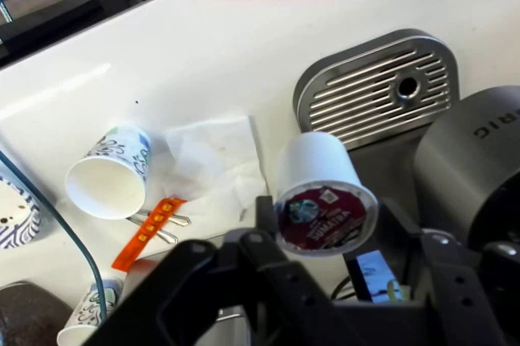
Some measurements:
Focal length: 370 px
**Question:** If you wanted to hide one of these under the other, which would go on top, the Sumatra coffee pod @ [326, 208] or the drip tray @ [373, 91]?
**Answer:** the drip tray

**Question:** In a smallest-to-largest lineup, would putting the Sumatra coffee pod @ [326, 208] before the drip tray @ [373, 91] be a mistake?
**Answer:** no

